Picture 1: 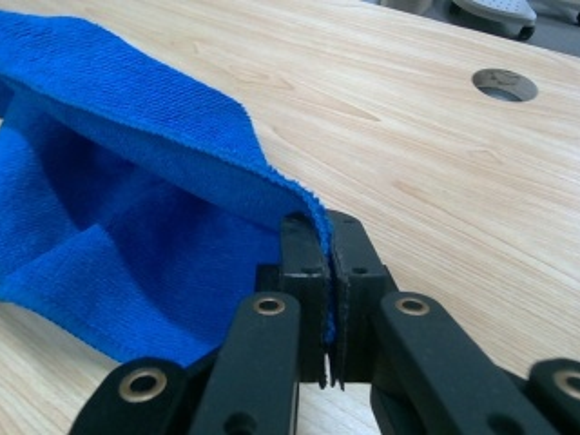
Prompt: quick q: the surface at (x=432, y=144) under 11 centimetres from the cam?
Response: No

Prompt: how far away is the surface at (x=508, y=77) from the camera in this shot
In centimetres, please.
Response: 32.5 centimetres

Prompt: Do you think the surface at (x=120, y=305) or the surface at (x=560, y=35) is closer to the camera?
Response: The surface at (x=120, y=305)

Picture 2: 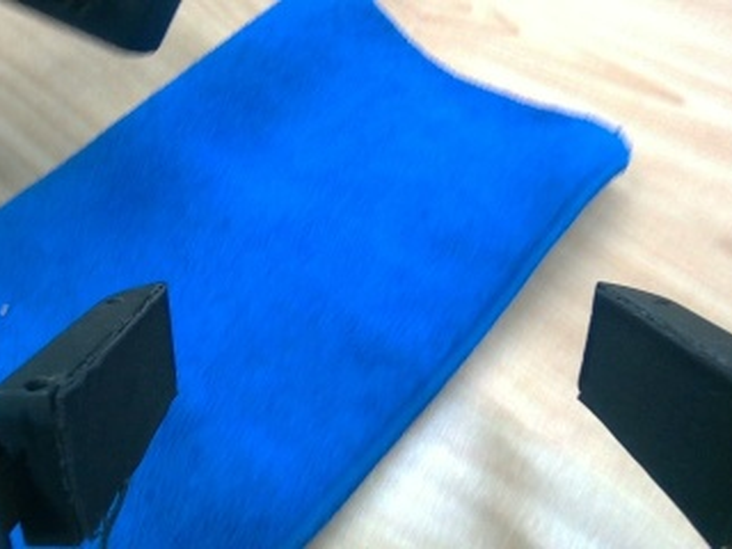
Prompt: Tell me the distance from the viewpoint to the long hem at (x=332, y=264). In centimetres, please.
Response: 15.9 centimetres

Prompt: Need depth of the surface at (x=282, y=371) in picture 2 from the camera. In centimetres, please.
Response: 14.3 centimetres

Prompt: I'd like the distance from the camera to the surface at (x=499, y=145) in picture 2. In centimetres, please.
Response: 17.9 centimetres

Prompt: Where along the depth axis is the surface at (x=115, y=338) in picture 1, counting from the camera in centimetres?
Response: 15.3 centimetres

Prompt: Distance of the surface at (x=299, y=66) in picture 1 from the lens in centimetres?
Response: 32.7 centimetres

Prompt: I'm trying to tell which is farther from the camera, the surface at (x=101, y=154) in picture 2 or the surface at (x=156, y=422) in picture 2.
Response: The surface at (x=101, y=154) in picture 2

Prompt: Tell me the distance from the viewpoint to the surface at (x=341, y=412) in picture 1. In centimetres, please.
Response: 15.5 centimetres

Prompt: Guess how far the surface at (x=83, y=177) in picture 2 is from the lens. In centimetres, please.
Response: 17.1 centimetres

